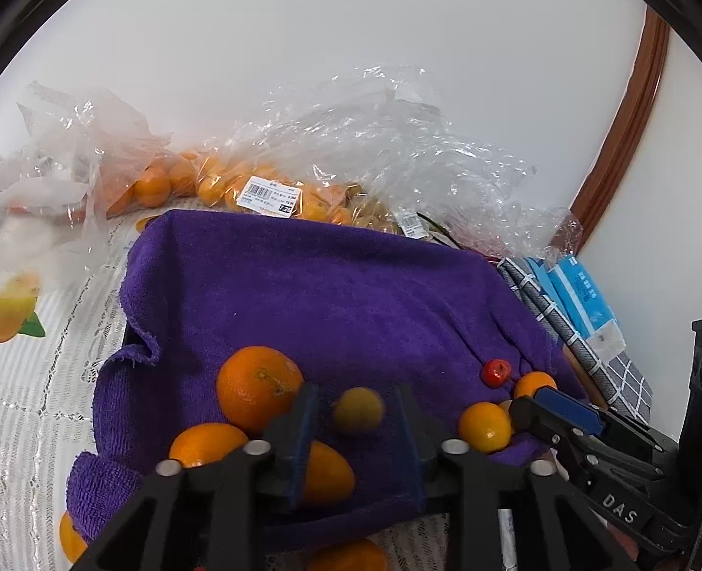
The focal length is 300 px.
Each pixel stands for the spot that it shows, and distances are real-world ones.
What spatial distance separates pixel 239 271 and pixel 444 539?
217 millimetres

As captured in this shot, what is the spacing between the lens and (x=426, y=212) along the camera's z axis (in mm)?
350

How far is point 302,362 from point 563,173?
2.096 feet

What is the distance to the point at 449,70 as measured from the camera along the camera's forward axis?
322mm

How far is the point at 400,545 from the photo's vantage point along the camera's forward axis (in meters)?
0.102

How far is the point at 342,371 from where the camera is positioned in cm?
17.2

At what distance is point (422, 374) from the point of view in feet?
0.632

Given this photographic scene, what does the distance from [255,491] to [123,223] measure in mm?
260

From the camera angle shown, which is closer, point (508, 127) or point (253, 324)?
point (253, 324)

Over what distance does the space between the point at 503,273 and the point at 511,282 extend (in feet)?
0.045

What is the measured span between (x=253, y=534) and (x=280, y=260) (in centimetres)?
20.0

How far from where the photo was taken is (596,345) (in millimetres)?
286

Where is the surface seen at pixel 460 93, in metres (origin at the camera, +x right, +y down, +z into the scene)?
(0.156, -0.286, 0.349)

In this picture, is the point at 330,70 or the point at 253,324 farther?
the point at 330,70

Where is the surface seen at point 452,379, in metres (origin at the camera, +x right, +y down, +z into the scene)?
(0.073, 0.067, 0.197)

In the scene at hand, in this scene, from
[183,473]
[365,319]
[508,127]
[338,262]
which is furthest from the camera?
[508,127]

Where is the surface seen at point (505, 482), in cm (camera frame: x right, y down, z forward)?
(4.1, 5.0, 5.7)

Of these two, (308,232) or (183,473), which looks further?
(308,232)

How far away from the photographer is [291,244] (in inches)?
9.08

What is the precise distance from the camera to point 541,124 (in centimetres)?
39.8

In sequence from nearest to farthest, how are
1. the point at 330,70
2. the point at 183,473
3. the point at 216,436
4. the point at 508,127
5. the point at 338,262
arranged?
the point at 183,473
the point at 216,436
the point at 338,262
the point at 330,70
the point at 508,127

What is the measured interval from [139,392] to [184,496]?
0.058 metres

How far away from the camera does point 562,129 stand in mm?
411
